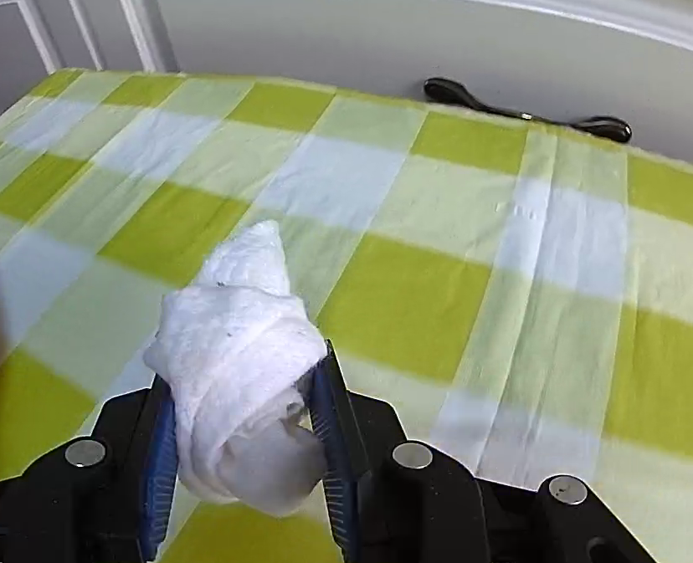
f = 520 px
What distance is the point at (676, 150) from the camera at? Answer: 9.9 in
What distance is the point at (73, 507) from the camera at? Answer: 2.4 in
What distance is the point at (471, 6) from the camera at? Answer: 9.7 in
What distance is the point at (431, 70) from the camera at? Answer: 11.4 in
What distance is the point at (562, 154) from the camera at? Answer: 9.5 in
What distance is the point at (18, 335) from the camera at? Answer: 7.7 in
